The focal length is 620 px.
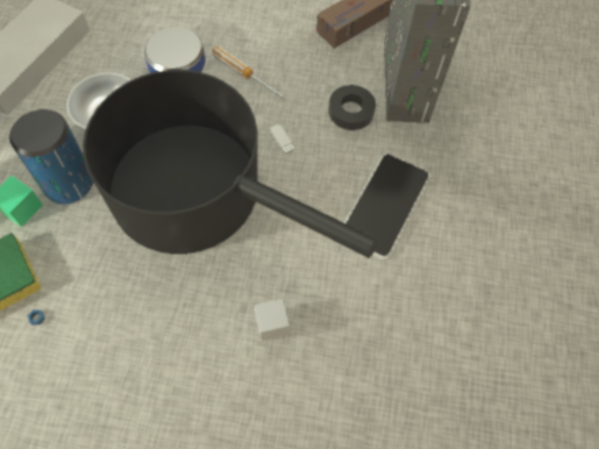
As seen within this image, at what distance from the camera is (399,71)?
77.0 cm

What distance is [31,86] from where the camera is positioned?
0.869 m

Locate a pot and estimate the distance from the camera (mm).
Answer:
(188, 165), 822 mm

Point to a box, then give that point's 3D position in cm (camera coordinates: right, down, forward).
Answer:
(357, 11), at (8.5, -31.5, 90.6)

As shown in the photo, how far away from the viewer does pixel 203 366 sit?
71.0 cm

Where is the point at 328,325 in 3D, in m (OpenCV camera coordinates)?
(0.034, 0.118, 0.735)

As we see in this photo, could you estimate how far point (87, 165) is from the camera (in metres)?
0.689

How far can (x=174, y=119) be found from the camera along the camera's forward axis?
83.3 centimetres

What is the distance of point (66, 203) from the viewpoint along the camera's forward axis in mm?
789

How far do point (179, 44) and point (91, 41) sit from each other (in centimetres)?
14.8

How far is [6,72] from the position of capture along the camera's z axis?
836 mm

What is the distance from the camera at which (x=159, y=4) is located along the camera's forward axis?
954 mm

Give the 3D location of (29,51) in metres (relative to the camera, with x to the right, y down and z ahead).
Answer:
(-0.378, -0.243, 0.854)

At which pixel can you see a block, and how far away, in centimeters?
[272,319], 70.2 centimeters
